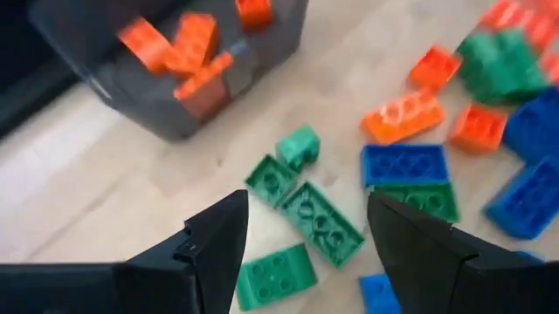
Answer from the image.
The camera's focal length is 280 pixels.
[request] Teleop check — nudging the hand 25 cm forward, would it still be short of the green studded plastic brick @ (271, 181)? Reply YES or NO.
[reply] NO
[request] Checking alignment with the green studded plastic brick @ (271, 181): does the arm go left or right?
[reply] Left
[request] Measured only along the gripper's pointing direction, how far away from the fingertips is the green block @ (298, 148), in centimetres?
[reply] Approximately 12.2 cm
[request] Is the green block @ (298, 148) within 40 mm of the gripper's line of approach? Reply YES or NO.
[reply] YES
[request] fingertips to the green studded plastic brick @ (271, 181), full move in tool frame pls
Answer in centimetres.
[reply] Left 1.9 cm, down 4.3 cm, forward 12.0 cm
